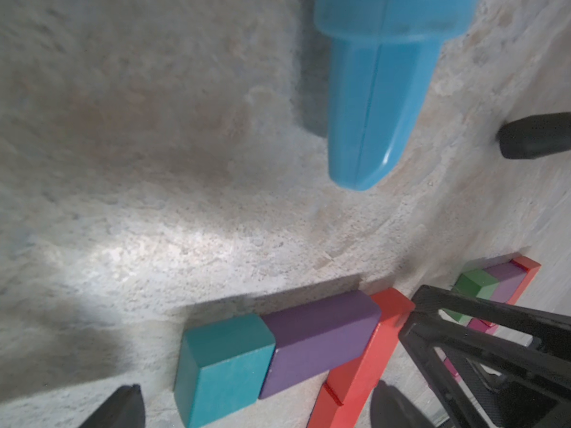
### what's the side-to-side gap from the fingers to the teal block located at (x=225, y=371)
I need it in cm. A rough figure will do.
left: 1 cm

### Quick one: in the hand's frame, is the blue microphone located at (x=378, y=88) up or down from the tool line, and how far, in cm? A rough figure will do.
up: 8 cm

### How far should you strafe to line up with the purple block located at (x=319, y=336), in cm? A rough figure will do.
right: 2 cm

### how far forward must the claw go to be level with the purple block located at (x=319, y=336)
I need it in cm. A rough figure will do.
3 cm

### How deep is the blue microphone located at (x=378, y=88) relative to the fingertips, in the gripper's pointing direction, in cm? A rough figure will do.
1 cm

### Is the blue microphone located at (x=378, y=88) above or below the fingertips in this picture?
above

